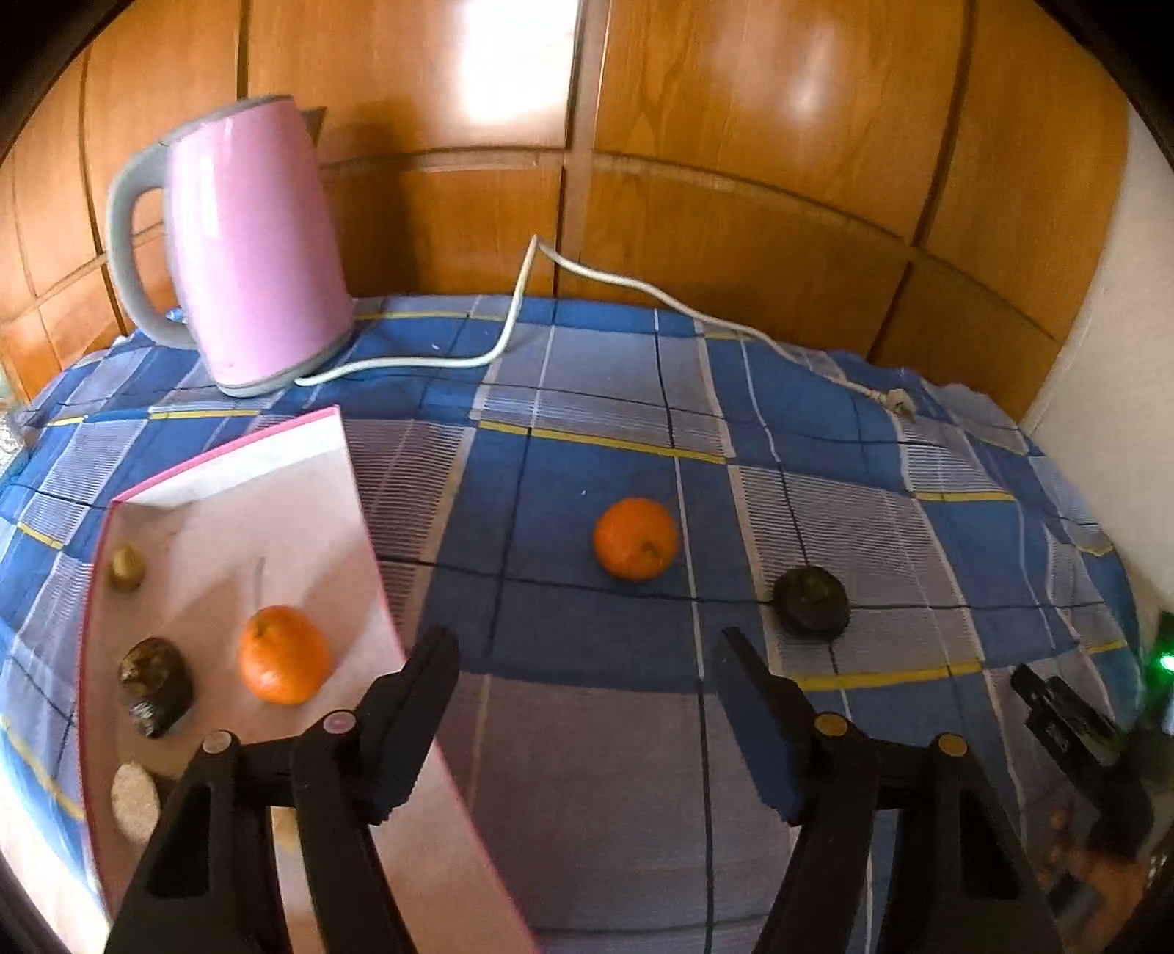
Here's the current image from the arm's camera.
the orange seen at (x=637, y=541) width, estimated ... 4.0 centimeters.
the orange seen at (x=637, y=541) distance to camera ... 20.2 centimeters.
